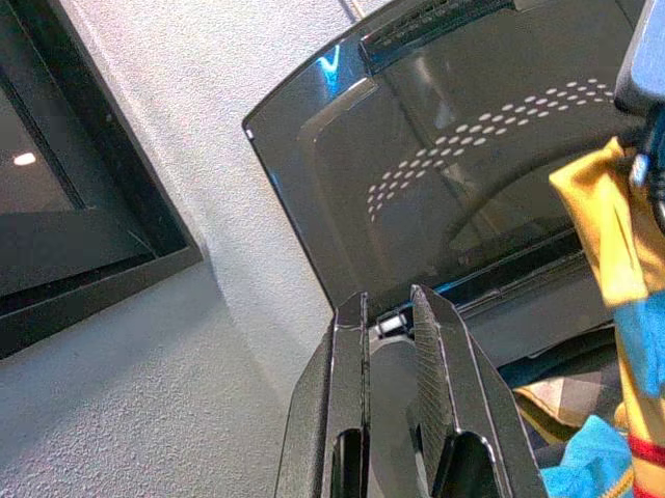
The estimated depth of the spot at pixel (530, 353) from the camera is 43.4 cm.
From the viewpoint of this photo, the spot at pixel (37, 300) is 34.1 cm away.
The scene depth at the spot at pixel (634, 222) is 18.9 cm.
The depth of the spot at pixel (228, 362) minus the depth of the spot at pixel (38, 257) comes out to 18.0 cm.
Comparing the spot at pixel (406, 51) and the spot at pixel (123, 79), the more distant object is the spot at pixel (123, 79).
